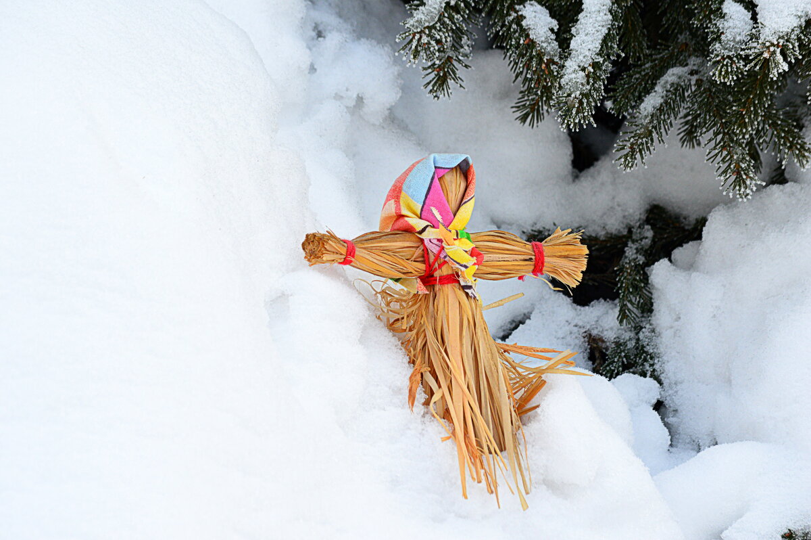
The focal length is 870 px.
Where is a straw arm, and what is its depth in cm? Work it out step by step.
Location: (491, 246)
Opposite edges: (304, 251), (586, 256)
Apparent size = √((586 − 304)² + (256 − 251)²) = 282 px
Physical size ≈ 19.1 cm
Depth = focal length × physical size ÷ apparent size = 870 × 19.1 ÷ 282 = 58.9 cm
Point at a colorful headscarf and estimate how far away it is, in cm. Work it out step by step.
Location: (435, 212)
Opposite edges: (413, 165), (474, 295)
Apparent size = √((474 − 413)² + (295 − 165)²) = 144 px
Physical size ≈ 9.4 cm
Depth = focal length × physical size ÷ apparent size = 870 × 9.4 ÷ 144 = 56.8 cm
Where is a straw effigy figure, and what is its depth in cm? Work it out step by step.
Location: (457, 312)
Opposite edges: (409, 169), (526, 507)
Apparent size = √((526 − 409)² + (507 − 169)²) = 358 px
Physical size ≈ 23.5 cm
Depth = focal length × physical size ÷ apparent size = 870 × 23.5 ÷ 358 = 57.1 cm
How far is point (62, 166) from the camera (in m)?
0.447
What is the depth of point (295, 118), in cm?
69.3
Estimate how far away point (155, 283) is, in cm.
44.5
